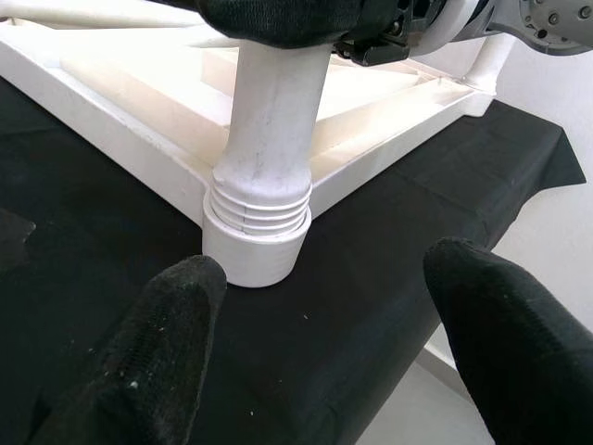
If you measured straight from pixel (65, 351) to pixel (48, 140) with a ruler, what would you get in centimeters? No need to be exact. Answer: Pixel (48, 140) lies at a distance from pixel (65, 351) of about 19 centimetres.
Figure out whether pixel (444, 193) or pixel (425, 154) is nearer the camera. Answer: Of pixel (425, 154) and pixel (444, 193), the one in front from the camera's view is pixel (444, 193).
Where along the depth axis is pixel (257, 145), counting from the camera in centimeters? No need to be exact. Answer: Seen from the camera, pixel (257, 145) lies at a depth of 17 centimetres.
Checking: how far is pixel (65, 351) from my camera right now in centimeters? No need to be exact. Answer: Measured from the camera, pixel (65, 351) is 18 centimetres away.
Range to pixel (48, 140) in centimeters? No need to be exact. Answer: Along the camera's viewing axis, pixel (48, 140) is 29 centimetres out.
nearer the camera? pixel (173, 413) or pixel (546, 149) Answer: Of pixel (173, 413) and pixel (546, 149), the shallower in depth is pixel (173, 413).
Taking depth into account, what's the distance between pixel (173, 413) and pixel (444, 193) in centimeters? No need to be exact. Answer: The real-world distance between pixel (173, 413) and pixel (444, 193) is approximately 38 centimetres.
